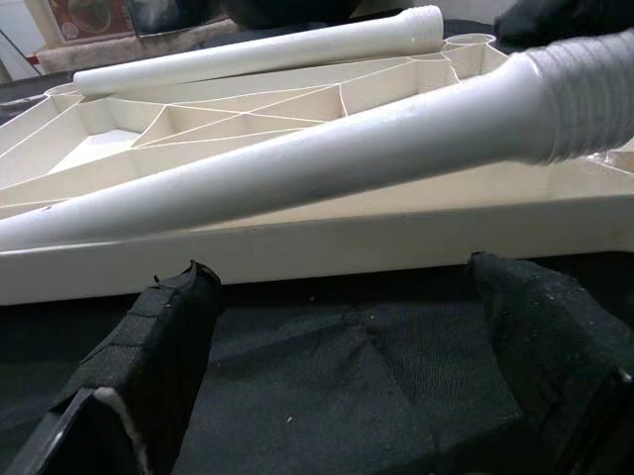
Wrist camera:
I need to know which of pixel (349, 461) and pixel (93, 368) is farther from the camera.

Pixel (349, 461).

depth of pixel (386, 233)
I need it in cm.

18.6 cm.

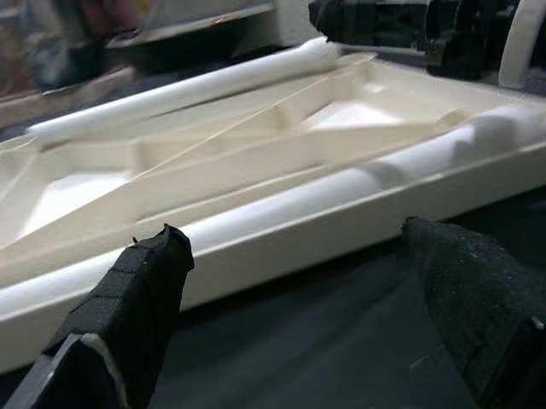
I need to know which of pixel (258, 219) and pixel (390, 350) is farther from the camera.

Pixel (258, 219).

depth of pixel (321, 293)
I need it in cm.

19.0 cm.

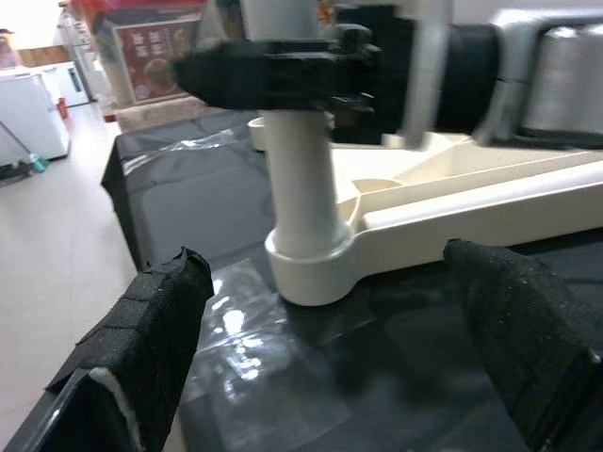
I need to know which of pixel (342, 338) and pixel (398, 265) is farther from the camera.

Pixel (398, 265).

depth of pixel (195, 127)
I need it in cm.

68.4 cm.

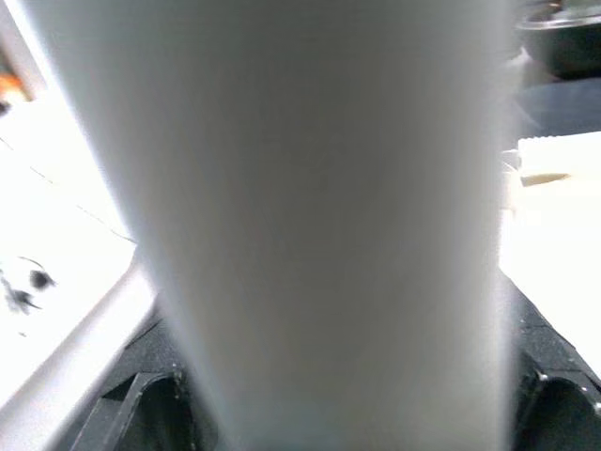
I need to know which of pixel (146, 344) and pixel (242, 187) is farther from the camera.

Pixel (146, 344).

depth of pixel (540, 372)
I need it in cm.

5.8 cm.

